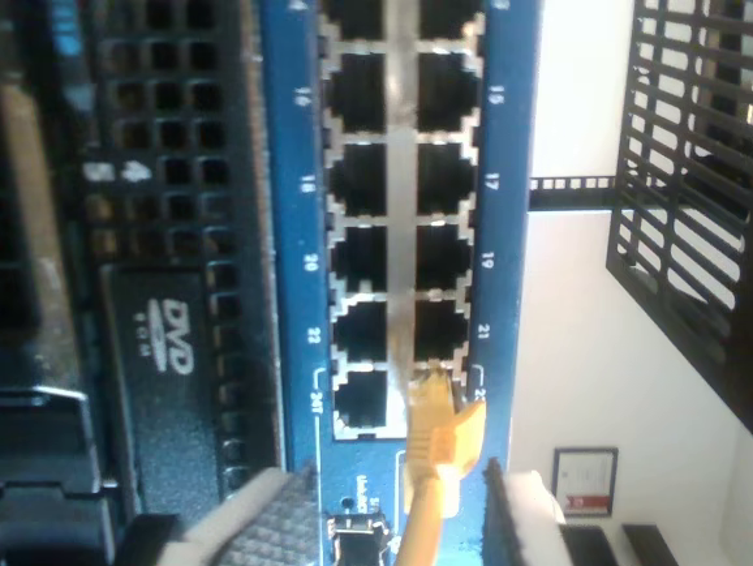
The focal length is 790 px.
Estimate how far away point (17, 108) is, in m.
0.11
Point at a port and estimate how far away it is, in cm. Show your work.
Pixel: (360, 535)
Endpoints: (332, 550), (387, 546)
Apparent size = √((387 - 332)² + (550 - 546)²) = 55 px
Real size ≈ 1.1 cm
Distance = focal length · real size / apparent size = 790 · 1.1 / 55 = 15.8 cm
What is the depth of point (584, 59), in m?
2.50
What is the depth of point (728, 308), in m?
0.40
